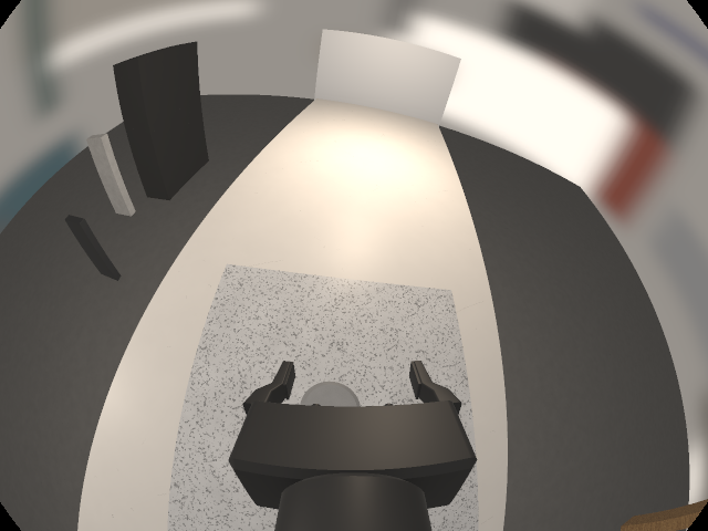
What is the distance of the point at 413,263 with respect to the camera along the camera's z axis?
0.510 meters

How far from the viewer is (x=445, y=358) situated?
1.270ft

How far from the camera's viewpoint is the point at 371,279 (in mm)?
469

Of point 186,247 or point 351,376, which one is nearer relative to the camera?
point 351,376

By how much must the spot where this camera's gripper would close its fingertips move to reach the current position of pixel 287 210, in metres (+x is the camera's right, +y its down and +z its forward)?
(-0.144, -0.187, 0.388)

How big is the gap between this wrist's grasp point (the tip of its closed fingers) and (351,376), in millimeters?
205

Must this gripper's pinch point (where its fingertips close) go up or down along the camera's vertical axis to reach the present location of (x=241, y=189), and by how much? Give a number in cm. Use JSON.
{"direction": "up", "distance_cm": 25.1}

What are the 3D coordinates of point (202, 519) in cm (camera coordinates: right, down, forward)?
(-18.8, 31.6, 18.0)

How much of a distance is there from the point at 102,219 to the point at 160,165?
0.803 metres

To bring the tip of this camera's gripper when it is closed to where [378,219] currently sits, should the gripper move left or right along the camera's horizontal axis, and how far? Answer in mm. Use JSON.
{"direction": "right", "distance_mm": 56}

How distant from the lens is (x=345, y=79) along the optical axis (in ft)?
3.451

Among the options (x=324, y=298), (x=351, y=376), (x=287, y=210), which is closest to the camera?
(x=351, y=376)

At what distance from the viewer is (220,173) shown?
210.6 cm

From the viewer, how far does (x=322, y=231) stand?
527 mm

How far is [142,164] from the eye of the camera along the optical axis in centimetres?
151.5

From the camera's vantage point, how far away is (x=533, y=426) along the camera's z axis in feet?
3.574

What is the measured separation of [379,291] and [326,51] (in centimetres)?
116.7

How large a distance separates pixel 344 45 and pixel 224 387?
4.370 ft

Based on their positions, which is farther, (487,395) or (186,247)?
(186,247)

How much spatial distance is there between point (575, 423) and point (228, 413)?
200.5 cm

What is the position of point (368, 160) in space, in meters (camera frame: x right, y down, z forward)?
(0.045, -0.314, 0.753)

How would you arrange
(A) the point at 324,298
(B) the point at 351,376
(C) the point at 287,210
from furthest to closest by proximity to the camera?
(C) the point at 287,210 > (A) the point at 324,298 > (B) the point at 351,376

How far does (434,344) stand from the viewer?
15.81 inches

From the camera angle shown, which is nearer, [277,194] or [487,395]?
[487,395]

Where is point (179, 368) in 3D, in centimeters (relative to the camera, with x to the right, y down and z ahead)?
(-25.4, 15.1, 30.7)

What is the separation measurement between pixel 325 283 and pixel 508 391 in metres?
1.409

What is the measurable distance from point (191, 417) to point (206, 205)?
1926 mm
